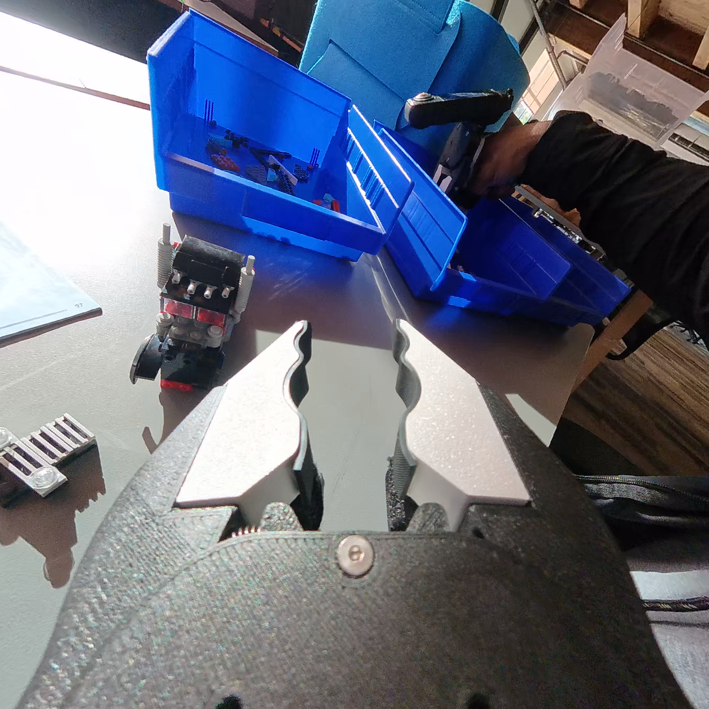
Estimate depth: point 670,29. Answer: Approximately 4733 mm.
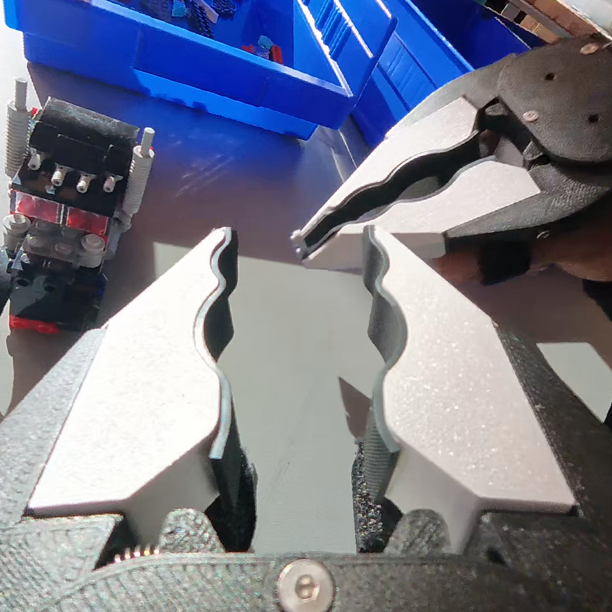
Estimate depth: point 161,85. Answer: Approximately 278 mm.
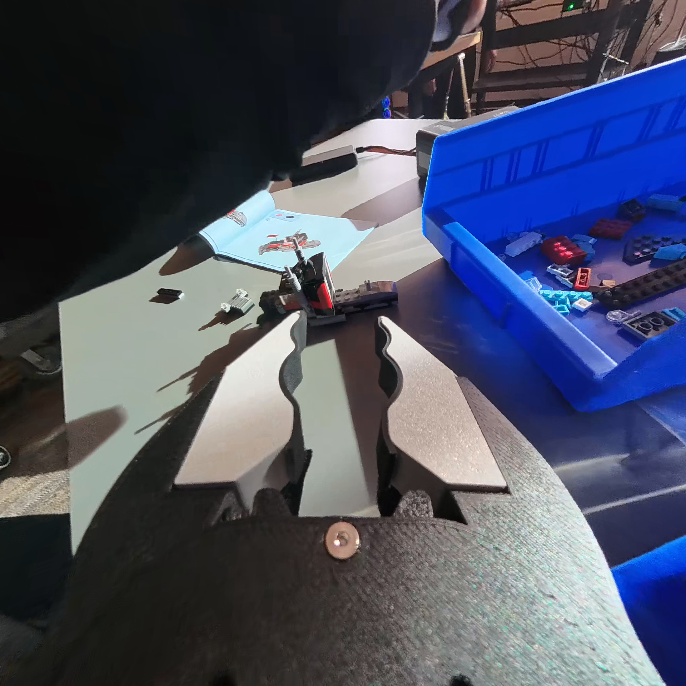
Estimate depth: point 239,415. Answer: Approximately 79 mm.
